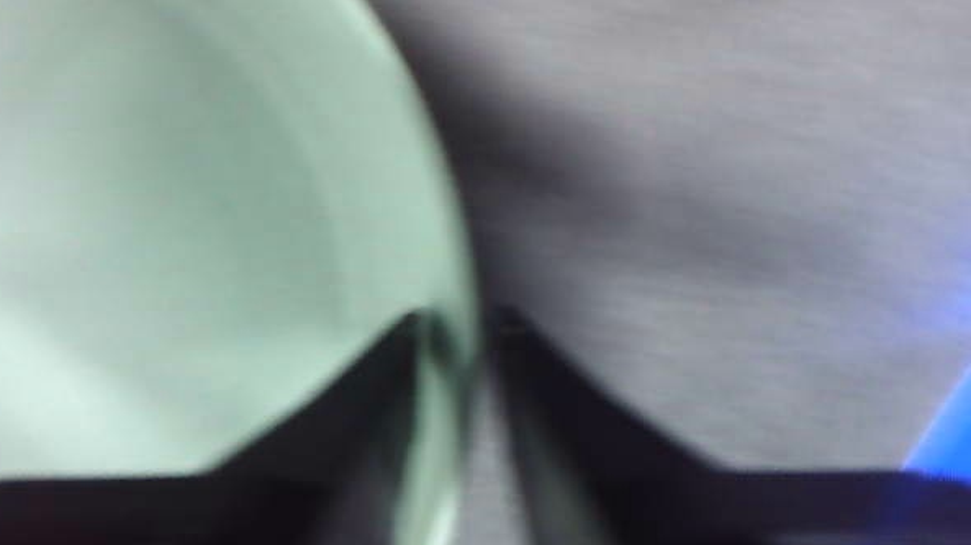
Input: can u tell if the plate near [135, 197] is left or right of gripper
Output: Left!
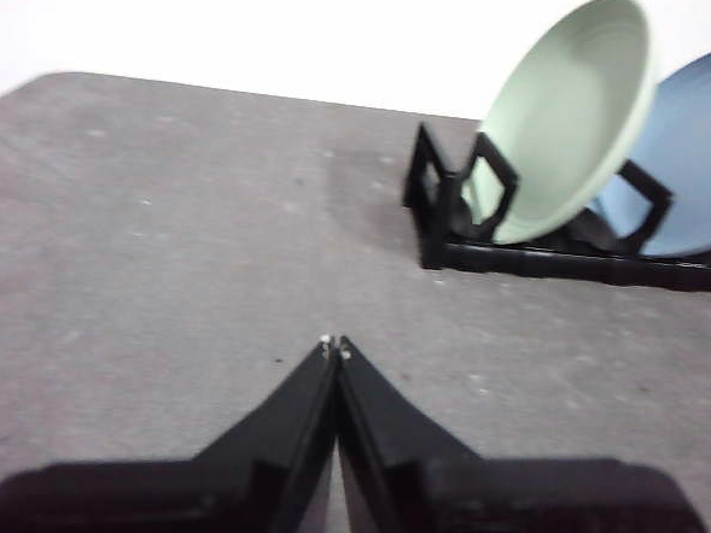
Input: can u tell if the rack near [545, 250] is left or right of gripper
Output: Right!
